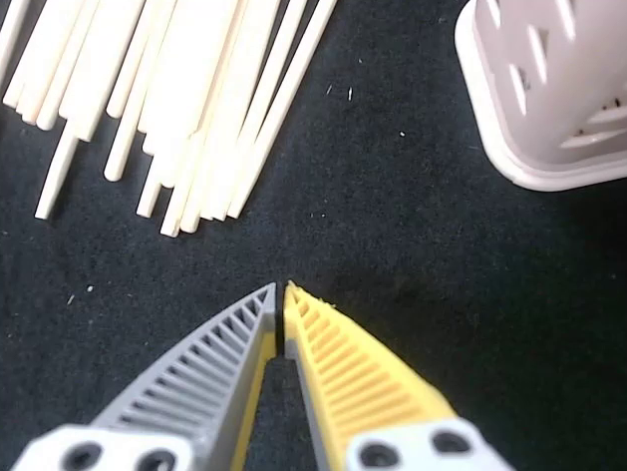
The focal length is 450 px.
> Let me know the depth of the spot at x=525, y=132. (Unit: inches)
Depth: 4.9 in.
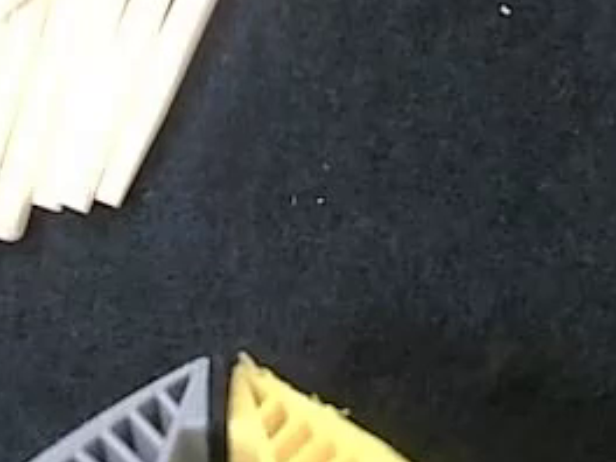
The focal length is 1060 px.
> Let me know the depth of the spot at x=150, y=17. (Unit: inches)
Depth: 6.1 in.
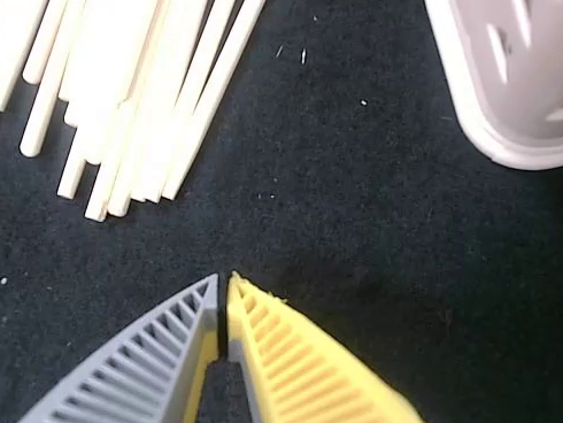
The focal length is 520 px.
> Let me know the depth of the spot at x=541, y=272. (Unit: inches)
Depth: 5.5 in.
